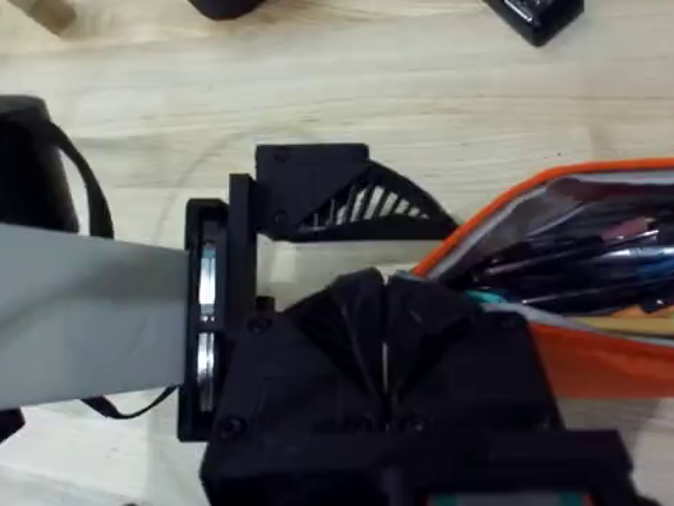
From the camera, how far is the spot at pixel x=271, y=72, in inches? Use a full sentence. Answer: The spot at pixel x=271, y=72 lies at roughly 16.4in from the camera.
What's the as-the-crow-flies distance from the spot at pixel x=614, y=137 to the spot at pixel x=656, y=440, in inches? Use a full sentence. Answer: The straight-line distance between the spot at pixel x=614, y=137 and the spot at pixel x=656, y=440 is 7.0in.
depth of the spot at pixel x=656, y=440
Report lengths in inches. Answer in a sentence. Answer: The distance between the camera and the spot at pixel x=656, y=440 comes out to 10.3in.
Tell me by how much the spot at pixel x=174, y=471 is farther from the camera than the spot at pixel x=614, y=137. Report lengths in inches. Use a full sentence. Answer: Measured from the camera, the spot at pixel x=174, y=471 sits behind the spot at pixel x=614, y=137 by 2.4in.
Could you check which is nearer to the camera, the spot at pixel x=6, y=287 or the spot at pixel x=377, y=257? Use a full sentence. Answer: The nearer to the camera, of the spot at pixel x=6, y=287 and the spot at pixel x=377, y=257, is the spot at pixel x=6, y=287.
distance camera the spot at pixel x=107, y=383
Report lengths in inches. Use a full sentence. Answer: From the lens, the spot at pixel x=107, y=383 is about 7.5in away.
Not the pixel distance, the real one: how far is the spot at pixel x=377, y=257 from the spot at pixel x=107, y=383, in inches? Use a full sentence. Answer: The estimated distance from the spot at pixel x=107, y=383 to the spot at pixel x=377, y=257 is 7.6in.
